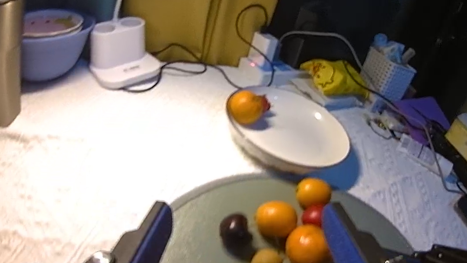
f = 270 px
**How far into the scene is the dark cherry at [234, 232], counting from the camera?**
7.9 inches or so.

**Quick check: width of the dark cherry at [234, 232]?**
Around 0.9 inches across.

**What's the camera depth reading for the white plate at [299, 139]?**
Approximately 14.5 inches.

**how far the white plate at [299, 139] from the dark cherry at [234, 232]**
It comes to 7.9 inches.

